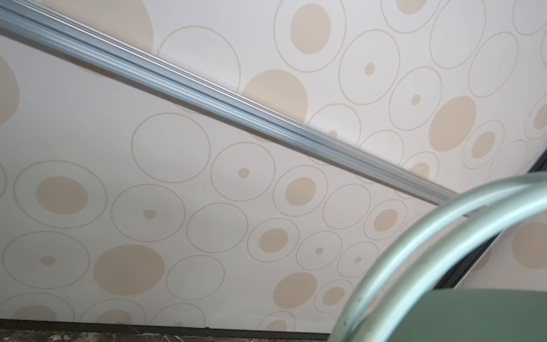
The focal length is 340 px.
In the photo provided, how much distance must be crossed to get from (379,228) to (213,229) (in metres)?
0.352

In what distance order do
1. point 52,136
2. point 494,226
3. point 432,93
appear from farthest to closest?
point 432,93 → point 52,136 → point 494,226

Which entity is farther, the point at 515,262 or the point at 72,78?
the point at 515,262

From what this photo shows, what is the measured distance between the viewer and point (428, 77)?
1.858 ft

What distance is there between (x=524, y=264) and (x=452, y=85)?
46.1cm

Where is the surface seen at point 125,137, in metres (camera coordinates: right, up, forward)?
(-0.194, 0.037, 0.501)

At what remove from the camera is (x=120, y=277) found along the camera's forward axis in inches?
23.64

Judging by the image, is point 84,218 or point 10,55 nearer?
point 10,55

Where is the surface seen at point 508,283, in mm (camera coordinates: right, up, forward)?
(570, -255, 733)

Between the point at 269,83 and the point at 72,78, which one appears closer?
the point at 72,78

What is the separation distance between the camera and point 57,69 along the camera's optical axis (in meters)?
0.447

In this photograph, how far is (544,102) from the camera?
66.0cm

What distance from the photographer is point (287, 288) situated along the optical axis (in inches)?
28.70

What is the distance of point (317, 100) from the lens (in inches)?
21.26

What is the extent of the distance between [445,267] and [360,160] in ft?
1.708

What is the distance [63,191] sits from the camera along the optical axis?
514 millimetres

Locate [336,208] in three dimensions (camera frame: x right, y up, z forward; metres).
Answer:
(0.127, -0.071, 0.660)

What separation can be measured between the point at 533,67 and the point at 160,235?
73.2cm

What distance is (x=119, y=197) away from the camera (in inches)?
21.23

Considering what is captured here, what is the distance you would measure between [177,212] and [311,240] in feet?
0.863

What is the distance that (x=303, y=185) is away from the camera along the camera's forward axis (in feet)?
2.011

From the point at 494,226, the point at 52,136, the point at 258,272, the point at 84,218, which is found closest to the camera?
the point at 494,226

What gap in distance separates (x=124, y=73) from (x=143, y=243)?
10.50 inches
